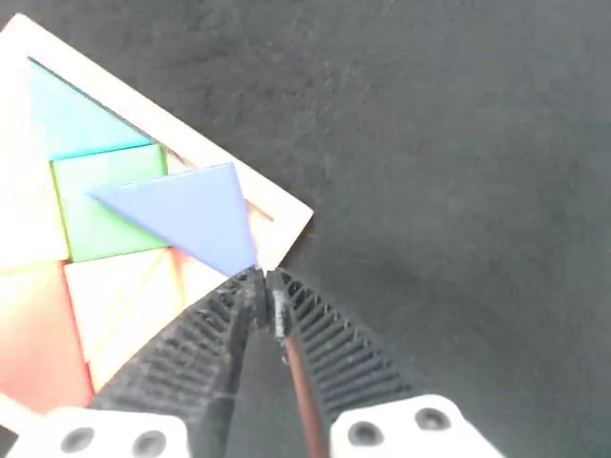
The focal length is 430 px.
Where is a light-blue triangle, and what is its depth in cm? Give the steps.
Position in the image: (71, 126)
Opposite edges: (52, 159), (92, 100)
Apparent span = √((92 − 52)² + (159 − 100)²) = 71 px
True span ≈ 2.5 cm
Distance from the camera = focal length × true span ÷ apparent span = 430 × 2.5 ÷ 71 = 15.1 cm
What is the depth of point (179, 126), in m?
0.158
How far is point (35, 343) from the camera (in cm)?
15.4
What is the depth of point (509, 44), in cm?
16.8
